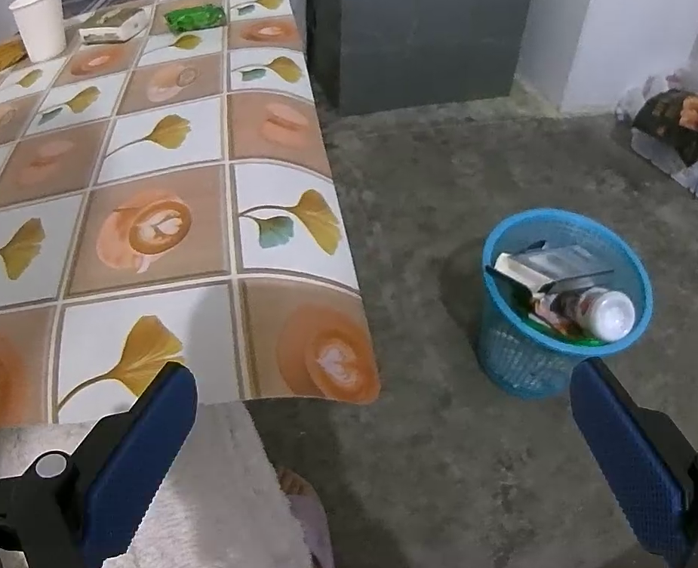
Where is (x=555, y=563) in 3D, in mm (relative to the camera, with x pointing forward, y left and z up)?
(525, -277, -403)

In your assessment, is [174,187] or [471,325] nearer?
[174,187]

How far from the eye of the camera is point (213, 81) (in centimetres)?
36.2

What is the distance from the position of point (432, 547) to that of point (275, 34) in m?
0.659

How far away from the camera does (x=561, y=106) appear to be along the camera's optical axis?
1.259 meters

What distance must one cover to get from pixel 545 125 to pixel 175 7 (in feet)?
3.607

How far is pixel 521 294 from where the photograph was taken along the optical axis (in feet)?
1.882

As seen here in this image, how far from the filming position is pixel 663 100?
101.8 centimetres

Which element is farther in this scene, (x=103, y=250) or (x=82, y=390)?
(x=103, y=250)

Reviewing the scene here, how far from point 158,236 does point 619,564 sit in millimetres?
719

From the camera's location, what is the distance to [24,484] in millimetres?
61

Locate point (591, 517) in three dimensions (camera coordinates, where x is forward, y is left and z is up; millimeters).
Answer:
(564, -350, -359)

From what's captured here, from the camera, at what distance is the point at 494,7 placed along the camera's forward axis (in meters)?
1.063

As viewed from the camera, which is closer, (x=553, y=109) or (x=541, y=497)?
(x=541, y=497)

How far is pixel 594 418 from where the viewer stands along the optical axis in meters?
0.091

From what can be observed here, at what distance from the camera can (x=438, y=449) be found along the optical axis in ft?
2.113

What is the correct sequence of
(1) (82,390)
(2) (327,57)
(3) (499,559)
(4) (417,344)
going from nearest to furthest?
1. (1) (82,390)
2. (3) (499,559)
3. (4) (417,344)
4. (2) (327,57)

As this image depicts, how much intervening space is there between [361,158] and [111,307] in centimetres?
92.4

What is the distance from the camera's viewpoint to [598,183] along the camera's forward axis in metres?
1.068

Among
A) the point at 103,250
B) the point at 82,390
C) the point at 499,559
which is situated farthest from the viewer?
the point at 499,559

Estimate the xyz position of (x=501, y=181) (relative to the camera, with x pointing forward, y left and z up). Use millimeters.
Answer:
(1042, -360, 240)

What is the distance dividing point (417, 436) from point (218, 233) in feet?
1.685

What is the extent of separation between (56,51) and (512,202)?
36.60 inches
